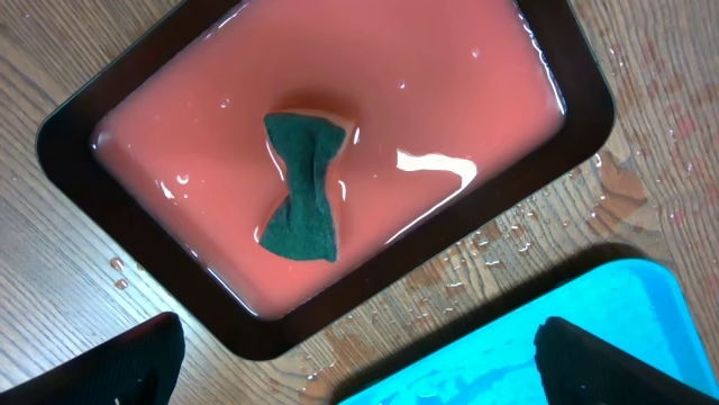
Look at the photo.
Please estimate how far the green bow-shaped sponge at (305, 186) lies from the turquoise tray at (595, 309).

About 24.6 centimeters, straight-line.

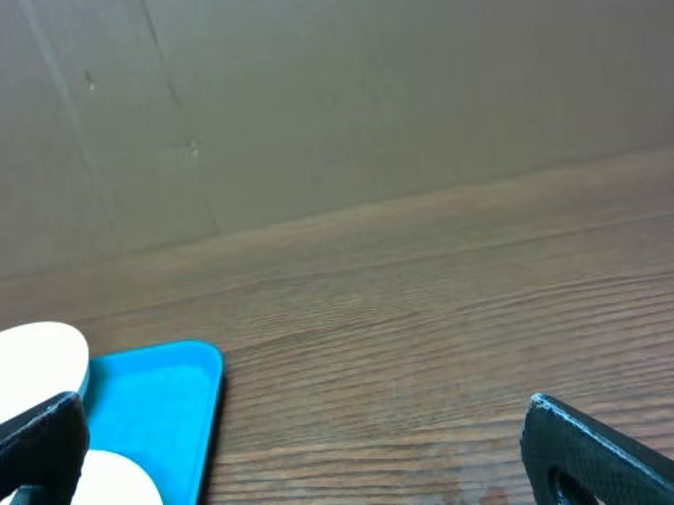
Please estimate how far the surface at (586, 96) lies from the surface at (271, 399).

About 50.8 centimeters, straight-line.

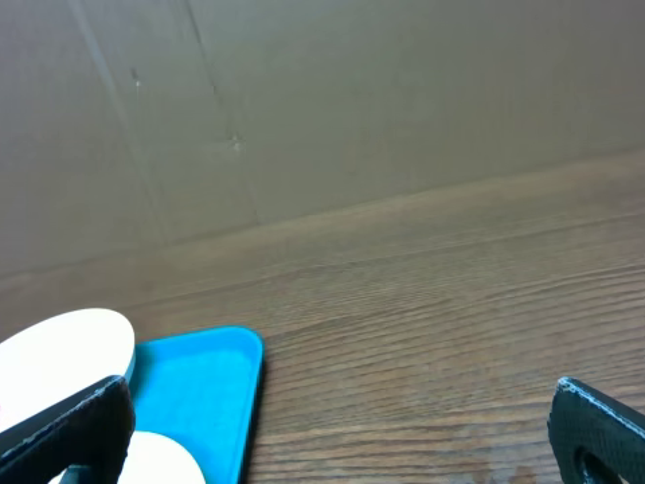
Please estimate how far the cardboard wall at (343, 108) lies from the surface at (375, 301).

About 27.7 centimeters, straight-line.

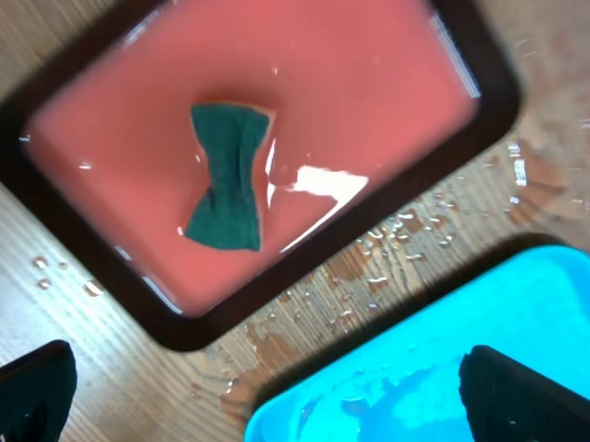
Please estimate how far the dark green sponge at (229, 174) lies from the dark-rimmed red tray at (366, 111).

About 9.8 centimeters, straight-line.

